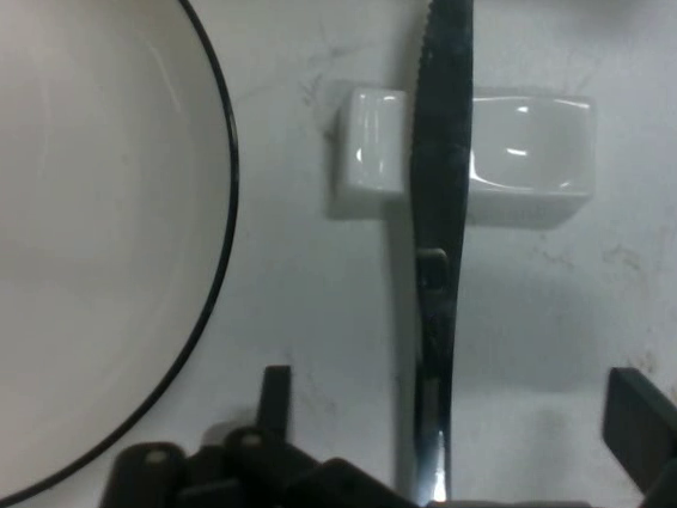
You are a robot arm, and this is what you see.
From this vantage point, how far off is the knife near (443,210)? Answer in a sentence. I'd estimate 7.9 inches.
